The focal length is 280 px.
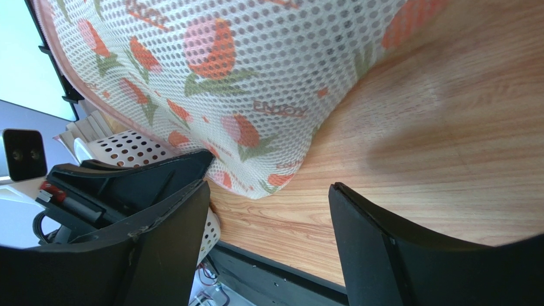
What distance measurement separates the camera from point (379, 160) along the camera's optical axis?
0.471 feet

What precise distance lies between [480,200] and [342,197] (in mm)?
58

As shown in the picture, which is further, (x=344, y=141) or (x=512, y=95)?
(x=344, y=141)

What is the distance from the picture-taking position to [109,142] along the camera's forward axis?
323mm

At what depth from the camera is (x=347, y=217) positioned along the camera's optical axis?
112 millimetres

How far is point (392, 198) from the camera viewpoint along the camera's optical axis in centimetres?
15.0

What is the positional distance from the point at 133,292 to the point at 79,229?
0.178 m

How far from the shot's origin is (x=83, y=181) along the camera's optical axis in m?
0.215

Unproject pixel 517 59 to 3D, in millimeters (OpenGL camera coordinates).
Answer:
(75, 29, -86)

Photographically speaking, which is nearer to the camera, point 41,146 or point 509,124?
point 509,124

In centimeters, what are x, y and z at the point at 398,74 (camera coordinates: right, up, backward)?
(5.1, 3.2, -11.3)

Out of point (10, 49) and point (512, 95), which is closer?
point (512, 95)

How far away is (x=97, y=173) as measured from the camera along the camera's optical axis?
214 mm

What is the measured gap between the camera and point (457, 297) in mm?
51

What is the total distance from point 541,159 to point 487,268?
3.08 inches

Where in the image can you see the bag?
(222, 82)

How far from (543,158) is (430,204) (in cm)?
5.0

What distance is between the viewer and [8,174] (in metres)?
0.212
